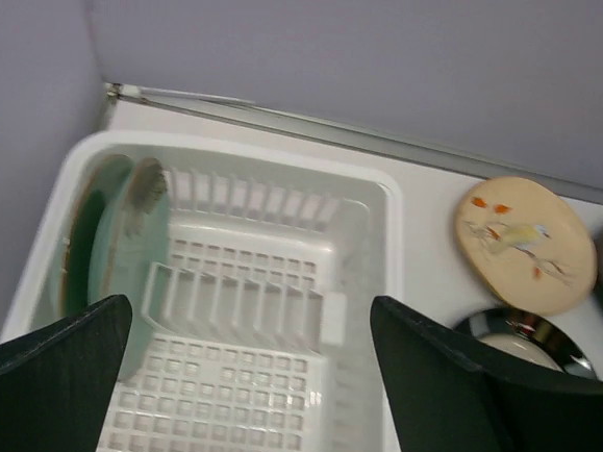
Moving the teal plate at pixel (69, 270) which way, left or right, would make it less off-centre in the picture? Right.
Pushed sideways the long way to the frame's border, which border does the teal plate at pixel (69, 270) hit, right or left? Right.
